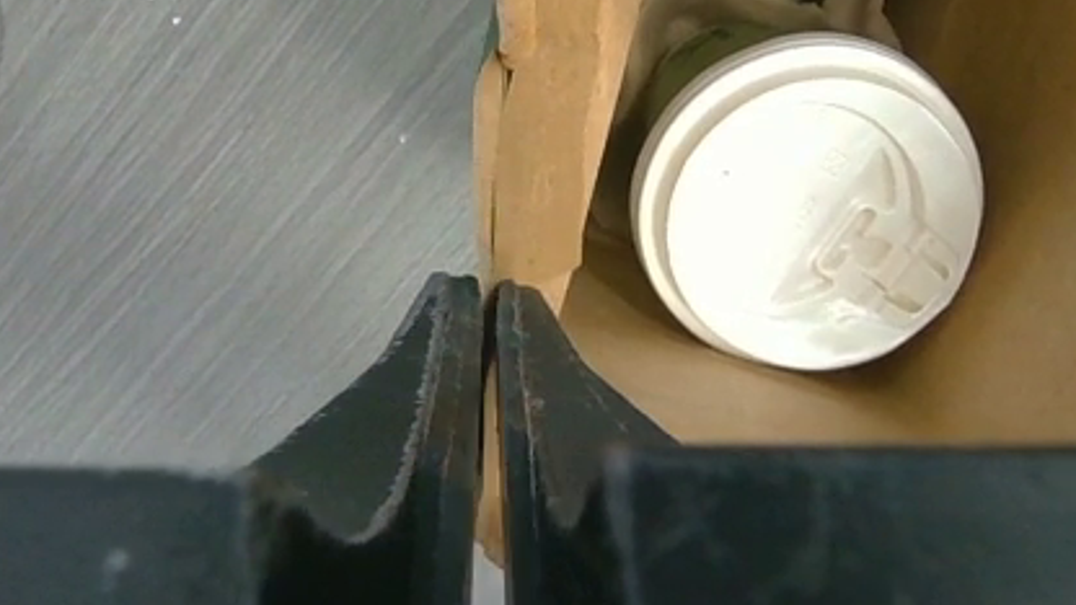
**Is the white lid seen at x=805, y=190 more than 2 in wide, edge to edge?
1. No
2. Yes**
2

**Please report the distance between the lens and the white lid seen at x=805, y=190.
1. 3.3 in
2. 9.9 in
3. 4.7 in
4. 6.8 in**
2

